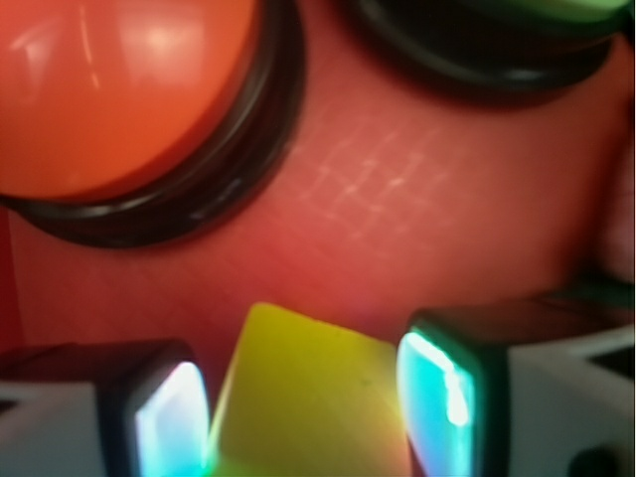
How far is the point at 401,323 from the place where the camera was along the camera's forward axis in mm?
82

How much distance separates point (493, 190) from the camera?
0.082 metres

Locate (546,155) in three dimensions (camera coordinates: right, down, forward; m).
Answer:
(0.064, -0.023, 0.081)

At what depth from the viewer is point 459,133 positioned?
8.1 centimetres

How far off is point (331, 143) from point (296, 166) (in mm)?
10

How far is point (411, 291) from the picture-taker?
0.082m

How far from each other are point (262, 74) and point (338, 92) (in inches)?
0.92

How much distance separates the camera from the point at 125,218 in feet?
0.222

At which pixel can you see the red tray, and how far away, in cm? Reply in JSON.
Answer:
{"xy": [397, 199], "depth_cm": 8.2}

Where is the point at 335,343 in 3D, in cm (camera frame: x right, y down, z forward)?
(0.8, 2.4, 7.8)

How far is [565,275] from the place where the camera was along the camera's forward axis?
0.268 feet

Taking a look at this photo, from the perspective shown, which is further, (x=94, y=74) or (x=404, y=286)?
(x=404, y=286)

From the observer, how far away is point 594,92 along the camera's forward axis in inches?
3.20

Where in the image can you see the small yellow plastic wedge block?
(303,398)

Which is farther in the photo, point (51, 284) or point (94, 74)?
point (51, 284)

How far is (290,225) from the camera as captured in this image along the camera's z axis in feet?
0.267
